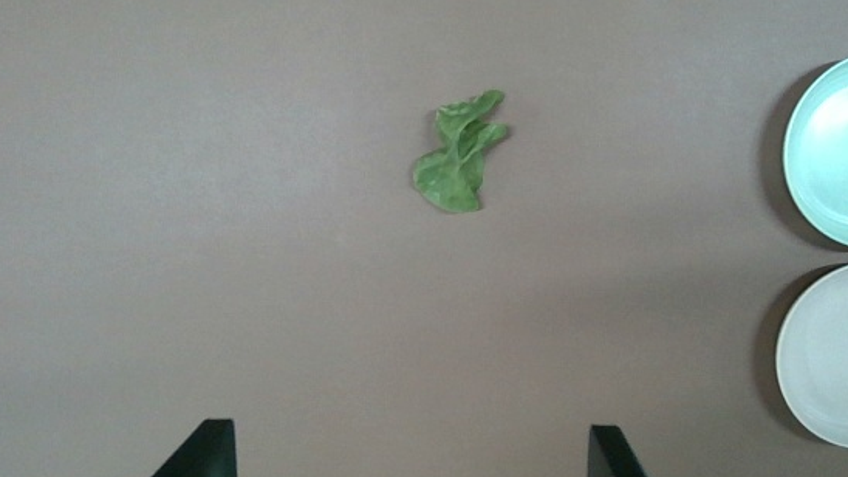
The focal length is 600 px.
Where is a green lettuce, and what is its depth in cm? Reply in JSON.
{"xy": [447, 175], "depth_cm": 59.8}
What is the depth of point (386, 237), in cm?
62.3
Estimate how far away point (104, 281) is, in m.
0.624
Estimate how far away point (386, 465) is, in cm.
64.2
